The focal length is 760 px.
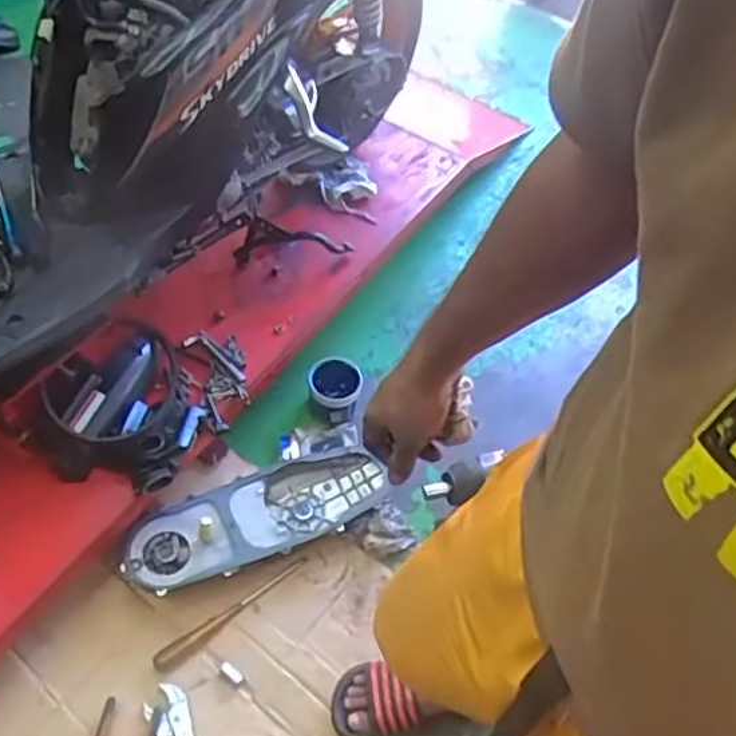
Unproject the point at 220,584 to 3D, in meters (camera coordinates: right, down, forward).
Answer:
(-0.263, 0.384, 1.335)

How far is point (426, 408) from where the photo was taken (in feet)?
2.093

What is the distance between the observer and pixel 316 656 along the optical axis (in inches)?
50.74

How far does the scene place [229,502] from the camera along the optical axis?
4.556ft

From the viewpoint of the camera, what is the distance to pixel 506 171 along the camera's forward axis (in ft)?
6.639

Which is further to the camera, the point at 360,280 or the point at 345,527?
the point at 360,280

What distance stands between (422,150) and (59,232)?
0.938 meters

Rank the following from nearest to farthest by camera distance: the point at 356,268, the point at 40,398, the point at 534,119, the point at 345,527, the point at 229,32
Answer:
the point at 229,32, the point at 40,398, the point at 345,527, the point at 356,268, the point at 534,119

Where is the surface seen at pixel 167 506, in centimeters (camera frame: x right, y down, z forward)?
(-36.6, 25.3, 136.7)

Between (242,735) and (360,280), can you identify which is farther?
(360,280)

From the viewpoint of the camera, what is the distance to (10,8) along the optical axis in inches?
90.92

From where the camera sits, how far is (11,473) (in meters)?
1.265

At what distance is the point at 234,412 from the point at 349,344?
361mm

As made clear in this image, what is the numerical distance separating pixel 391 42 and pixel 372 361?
658mm

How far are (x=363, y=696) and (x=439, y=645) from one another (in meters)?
0.628

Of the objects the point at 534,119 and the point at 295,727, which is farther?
the point at 534,119

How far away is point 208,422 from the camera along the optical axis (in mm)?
1349

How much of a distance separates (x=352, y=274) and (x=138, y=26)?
0.685 metres

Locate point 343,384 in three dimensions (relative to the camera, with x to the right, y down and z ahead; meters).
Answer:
(-0.055, 0.036, 1.617)

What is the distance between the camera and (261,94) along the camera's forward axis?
122.4 centimetres

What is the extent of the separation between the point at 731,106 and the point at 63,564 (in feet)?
3.959

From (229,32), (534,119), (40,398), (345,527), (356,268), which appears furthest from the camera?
(534,119)

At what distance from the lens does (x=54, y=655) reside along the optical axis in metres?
1.212
